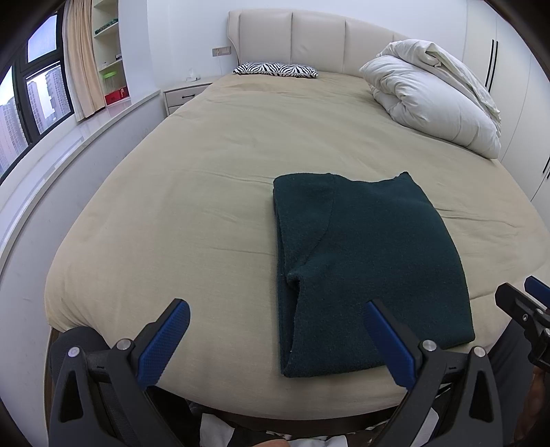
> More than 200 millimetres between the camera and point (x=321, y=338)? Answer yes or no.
no
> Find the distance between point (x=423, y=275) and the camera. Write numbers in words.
one hundred eighty-eight millimetres
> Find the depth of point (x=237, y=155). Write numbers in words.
three hundred thirty-three millimetres
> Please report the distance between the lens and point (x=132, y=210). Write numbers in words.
two hundred fifty-one millimetres
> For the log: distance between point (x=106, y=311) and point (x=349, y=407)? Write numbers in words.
two hundred forty-eight millimetres
